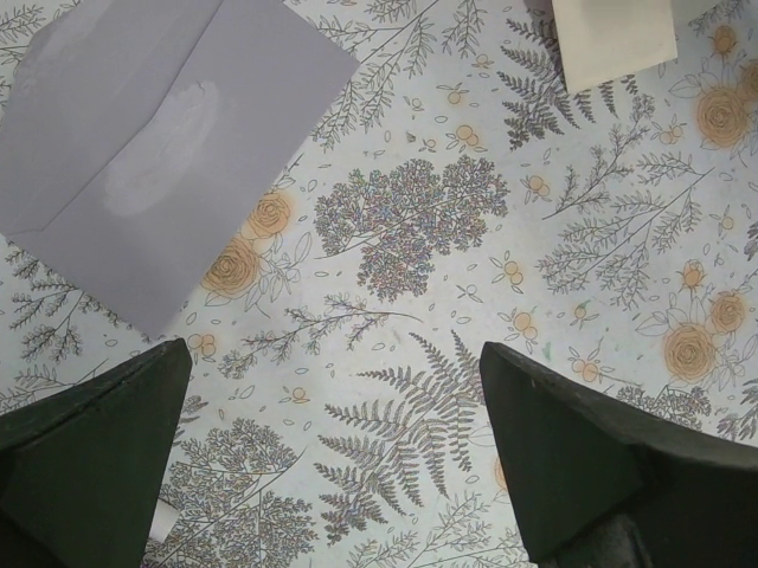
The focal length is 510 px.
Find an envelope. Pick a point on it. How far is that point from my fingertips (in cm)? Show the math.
Where the fingertips would meet: at (330, 353), depth ≈ 14.9 cm
Envelope: at (173, 95), depth ≈ 31.4 cm
Forward = object depth - fingertip depth = 31.4 - 14.9 = 16.5 cm
Right of the fingertips ≈ -10.0 cm
Down from the fingertips ≈ -13.9 cm
Total distance = √(forward² + right² + down²) = √(16.5² + (-10.0)² + (-13.9)²) = 23.8 cm
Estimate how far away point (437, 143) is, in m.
0.337
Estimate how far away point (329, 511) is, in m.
0.324
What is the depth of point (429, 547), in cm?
33.2
